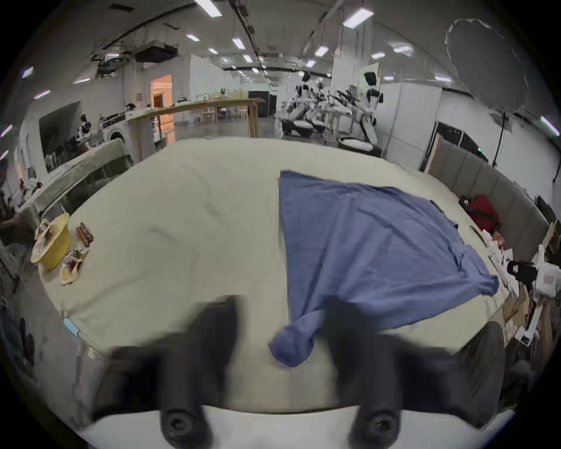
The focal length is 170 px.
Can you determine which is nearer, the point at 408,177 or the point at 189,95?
the point at 408,177

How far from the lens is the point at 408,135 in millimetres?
2115

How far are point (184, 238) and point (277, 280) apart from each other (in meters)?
0.187

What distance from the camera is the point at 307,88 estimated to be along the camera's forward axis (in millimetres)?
2674

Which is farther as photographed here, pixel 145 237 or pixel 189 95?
pixel 189 95

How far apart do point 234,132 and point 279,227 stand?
171.00 inches

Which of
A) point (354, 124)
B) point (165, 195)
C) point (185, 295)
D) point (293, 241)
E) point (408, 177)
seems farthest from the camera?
point (354, 124)

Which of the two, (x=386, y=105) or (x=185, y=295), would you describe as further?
(x=386, y=105)

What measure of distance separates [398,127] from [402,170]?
2.580 metres

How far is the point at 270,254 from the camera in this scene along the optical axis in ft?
0.871

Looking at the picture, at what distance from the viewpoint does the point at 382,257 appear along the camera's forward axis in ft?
0.881

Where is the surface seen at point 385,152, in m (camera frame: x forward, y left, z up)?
(2.828, -2.208, 1.531)

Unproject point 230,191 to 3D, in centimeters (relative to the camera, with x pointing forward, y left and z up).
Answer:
(41.6, 13.1, 8.9)

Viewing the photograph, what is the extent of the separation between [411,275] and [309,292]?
0.203 m

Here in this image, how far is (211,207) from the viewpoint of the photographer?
1.152ft

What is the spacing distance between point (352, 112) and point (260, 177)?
376.9 cm

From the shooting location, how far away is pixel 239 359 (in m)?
0.143

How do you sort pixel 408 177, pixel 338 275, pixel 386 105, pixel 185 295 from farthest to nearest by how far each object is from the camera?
1. pixel 386 105
2. pixel 408 177
3. pixel 338 275
4. pixel 185 295

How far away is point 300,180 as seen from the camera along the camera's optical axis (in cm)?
46.7

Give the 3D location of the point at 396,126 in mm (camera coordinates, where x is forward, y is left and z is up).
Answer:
(2348, -2270, 1926)

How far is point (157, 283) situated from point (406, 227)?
53.4 cm

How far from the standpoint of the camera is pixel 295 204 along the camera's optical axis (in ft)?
1.240

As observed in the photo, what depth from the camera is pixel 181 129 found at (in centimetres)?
445.1
